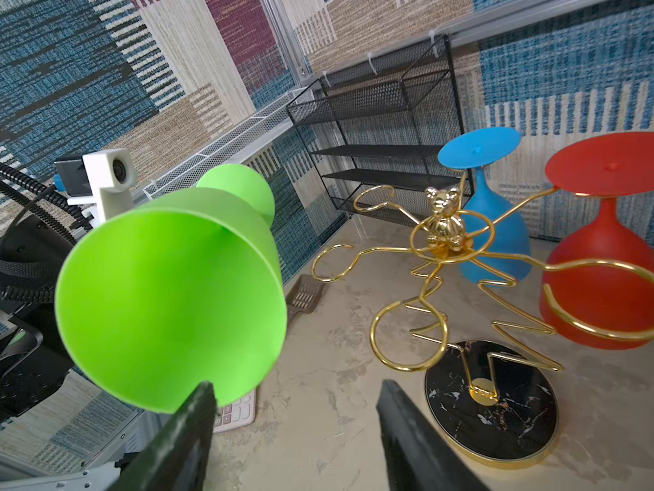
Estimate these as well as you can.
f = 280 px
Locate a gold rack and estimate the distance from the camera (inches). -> <490, 399>, 15.8 inches
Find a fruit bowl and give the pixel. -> I don't see the fruit bowl anywhere in the frame.
